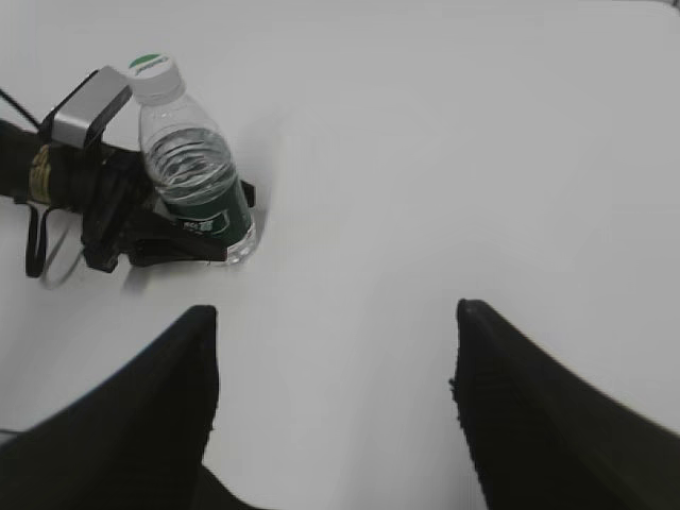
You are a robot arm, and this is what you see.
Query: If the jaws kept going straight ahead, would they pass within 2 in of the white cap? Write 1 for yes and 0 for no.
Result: 0
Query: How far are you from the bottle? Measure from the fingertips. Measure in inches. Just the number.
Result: 10
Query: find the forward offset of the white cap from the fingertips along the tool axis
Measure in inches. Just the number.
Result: 9
